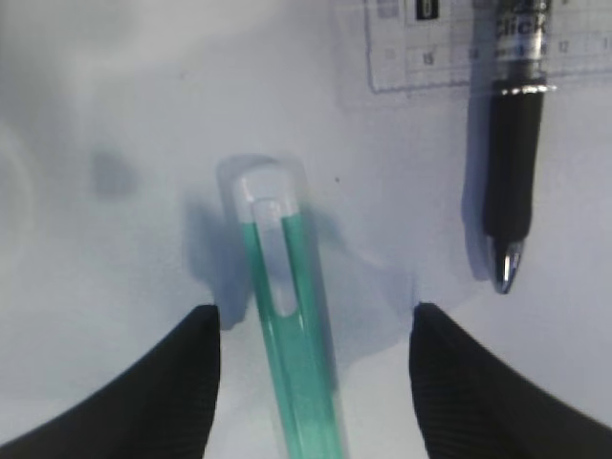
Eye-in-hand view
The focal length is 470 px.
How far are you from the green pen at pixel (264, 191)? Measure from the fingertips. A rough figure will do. Roughly 4 centimetres.
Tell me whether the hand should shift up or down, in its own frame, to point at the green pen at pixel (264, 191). Up.
